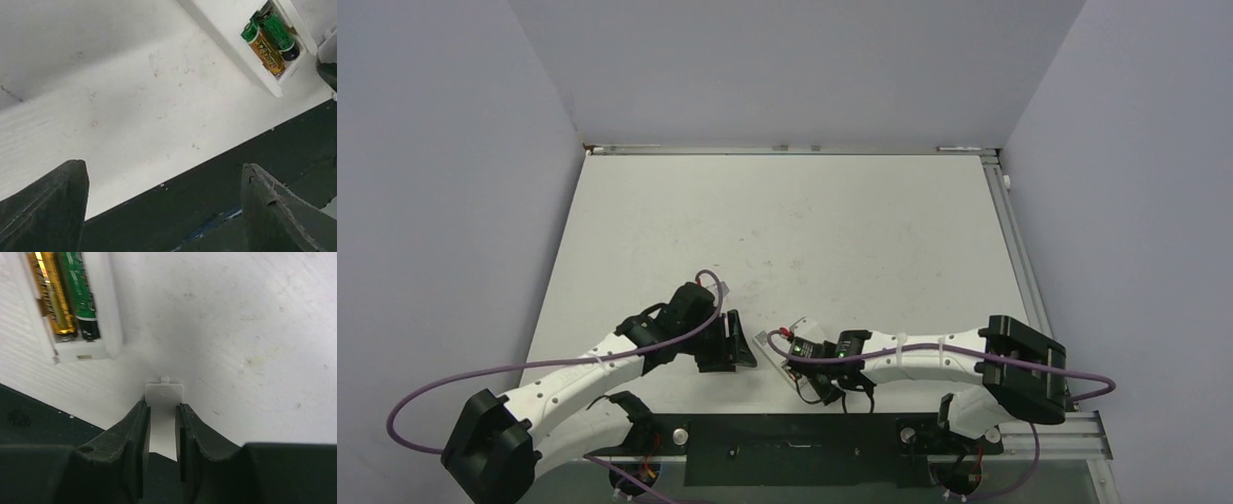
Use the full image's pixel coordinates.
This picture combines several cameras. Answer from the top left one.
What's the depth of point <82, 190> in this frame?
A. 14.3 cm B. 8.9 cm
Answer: A. 14.3 cm
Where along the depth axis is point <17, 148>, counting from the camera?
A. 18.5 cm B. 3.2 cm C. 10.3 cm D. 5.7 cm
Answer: A. 18.5 cm
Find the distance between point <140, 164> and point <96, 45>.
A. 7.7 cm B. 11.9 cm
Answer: A. 7.7 cm
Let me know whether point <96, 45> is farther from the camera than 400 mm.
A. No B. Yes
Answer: A. No
